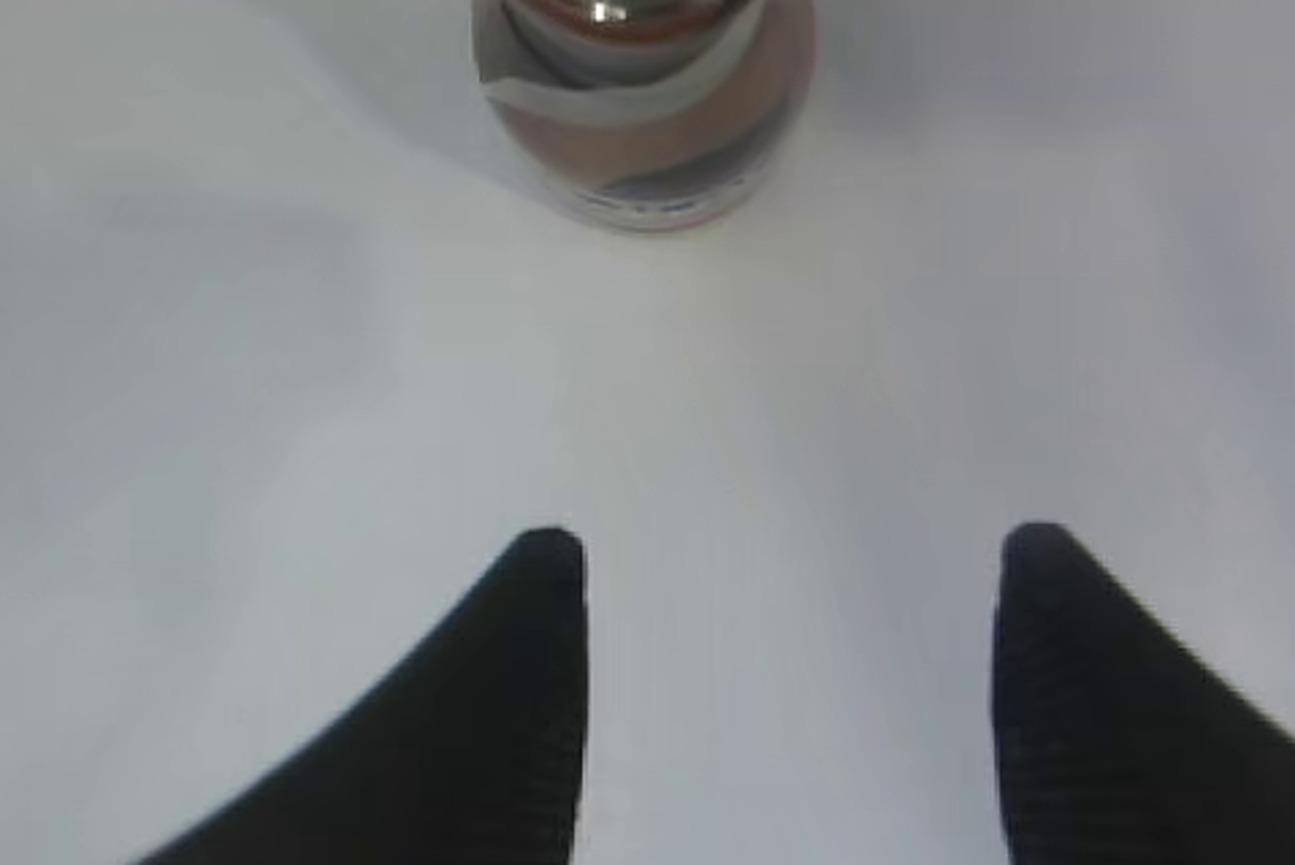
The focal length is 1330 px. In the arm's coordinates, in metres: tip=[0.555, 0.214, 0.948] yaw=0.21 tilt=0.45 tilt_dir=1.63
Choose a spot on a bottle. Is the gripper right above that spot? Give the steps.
Bottle: pixel (643, 9)
Going straight down, the gripper lands at: (723, 478)
Error right in the picture ≈ -0.015 m
Error up in the picture ≈ 0.067 m
Picture right, in the arm's axes = (cos(yaw), sin(yaw)) = (cos(0.21), sin(0.21)) = (0.978, 0.208)
Picture up, in the arm's axes = (-sin(yaw), cos(yaw)) = (-0.208, 0.978)
Move = error right × picture right + error up × picture up = -0.015 × (0.978, 0.208) + 0.067 × (-0.208, 0.978) = (-0.029, 0.062) m
Target = tip + move = (0.555, 0.214) + (-0.029, 0.062) = (0.526, 0.276) m
Distance to move = √((-0.029)² + 0.062²) = 0.068 m
Lined up (within 0.02 m)? 0.068 ≥ 0.02, so no
